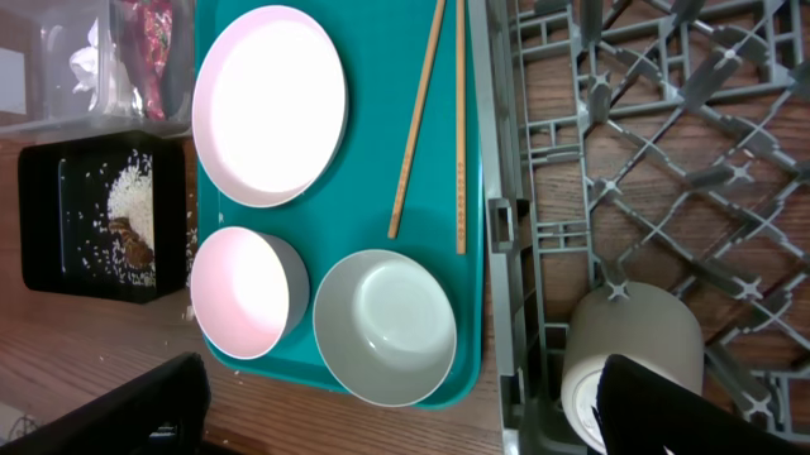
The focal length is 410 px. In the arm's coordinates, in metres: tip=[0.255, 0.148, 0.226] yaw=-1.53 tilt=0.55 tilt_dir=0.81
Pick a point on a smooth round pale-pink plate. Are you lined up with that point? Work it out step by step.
Smooth round pale-pink plate: at (271, 100)
Where the gripper would land: (501, 282)
Offset right in the image: about -0.239 m
Offset up in the image: about 0.143 m
Image right, in the arm's axes = (cos(yaw), sin(yaw)) = (cos(-1.53), sin(-1.53)) = (0.041, -0.999)
Image up, in the arm's axes = (-sin(yaw), cos(yaw)) = (0.999, 0.041)
Move = offset right * image right + offset up * image up = -0.239 * (0.041, -0.999) + 0.143 * (0.999, 0.041) = (0.133, 0.245) m
Goal = tip + move = (0.255, 0.148) + (0.133, 0.245) = (0.388, 0.393) m
Distance to move = sqrt(0.133^2 + 0.245^2) = 0.279 m
Lined up (within 0.02 m)? 0.279 >= 0.02, so no
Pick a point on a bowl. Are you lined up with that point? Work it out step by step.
Bowl: at (384, 316)
Where the gripper would land: (501, 282)
Offset right in the image: about -0.115 m
Offset up in the image: about -0.054 m
Image right, in the arm's axes = (cos(yaw), sin(yaw)) = (cos(-1.53), sin(-1.53)) = (0.041, -0.999)
Image up, in the arm's axes = (-sin(yaw), cos(yaw)) = (0.999, 0.041)
Move = offset right * image right + offset up * image up = -0.115 * (0.041, -0.999) + (-0.054) * (0.999, 0.041) = (-0.059, 0.113) m
Goal = tip + move = (0.255, 0.148) + (-0.059, 0.113) = (0.196, 0.261) m
Distance to move = sqrt((-0.059)^2 + 0.113^2) = 0.127 m
Lined up (within 0.02 m)? 0.127 >= 0.02, so no
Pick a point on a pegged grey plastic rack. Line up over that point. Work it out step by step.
Pegged grey plastic rack: at (775, 58)
Where the gripper would land: (501, 282)
Offset right in the image: about 0.138 m
Offset up in the image: about 0.125 m
Image right, in the arm's axes = (cos(yaw), sin(yaw)) = (cos(-1.53), sin(-1.53)) = (0.041, -0.999)
Image up, in the arm's axes = (-sin(yaw), cos(yaw)) = (0.999, 0.041)
Move = offset right * image right + offset up * image up = 0.138 * (0.041, -0.999) + 0.125 * (0.999, 0.041) = (0.131, -0.133) m
Goal = tip + move = (0.255, 0.148) + (0.131, -0.133) = (0.386, 0.015) m
Distance to move = sqrt(0.131^2 + (-0.133)^2) = 0.187 m
Lined up before the move (within 0.02 m)? 0.187 >= 0.02, so no
